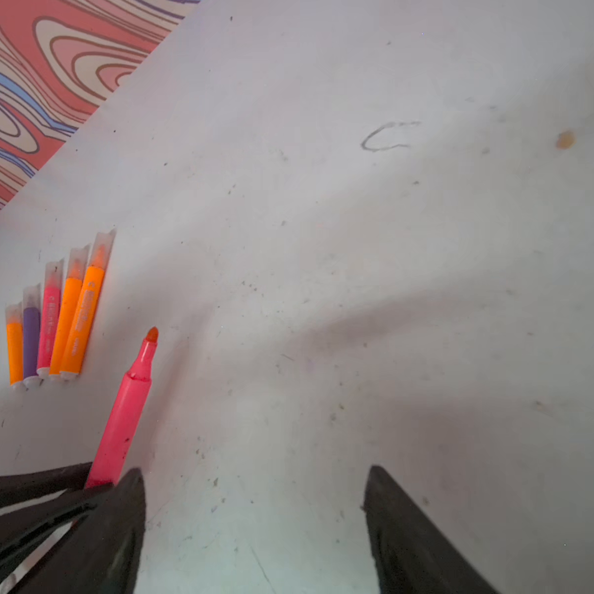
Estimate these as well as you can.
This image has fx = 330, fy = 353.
how much left or right till im lined up with the pen cap @ (x=105, y=238)
A rough figure will do. -> 6 in left
Robot, how far forward along the gripper's axis is the pink pen @ (x=134, y=386) from your fingertips? A rough figure will do. -> 3 in
Please report the left/right offset of the pink pen @ (x=134, y=386) from the gripper. A rough figure will do. -> 2 in left
In this wrist-cam shot, is the orange pen @ (x=75, y=349) on the left or the right side of the fingers? -> left
Does the TCP fall short of the orange pen @ (x=75, y=349) after 15 in along its heading? (yes/no) -> no
